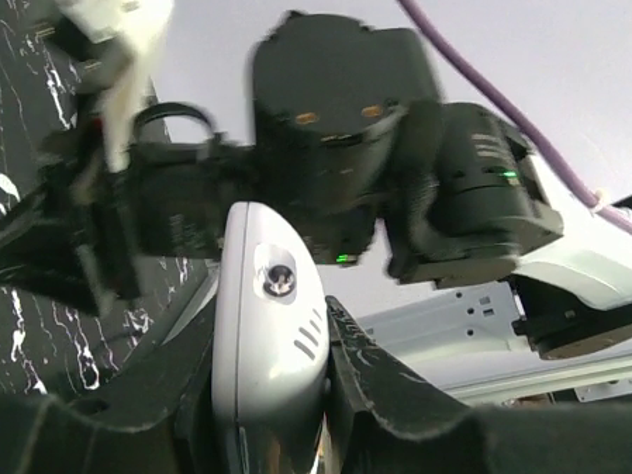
Query: distance camera pixel (120, 79)
Result: ~7.9 in
Query: From this vantage point, how far off is pixel (224, 159)?
Result: ~9.9 in
Query: depth check: pixel (293, 366) vs pixel (344, 127), which is farther
Result: pixel (344, 127)
Query: How far is pixel (344, 127) away from pixel (293, 366)?
Result: ~4.3 in
Query: Check whether the distance from the camera to pixel (104, 200) exceeds 5 in. Answer yes or no.
Result: yes
Query: Depth-wise, pixel (324, 111) or pixel (614, 11): which comes first?
Result: pixel (324, 111)
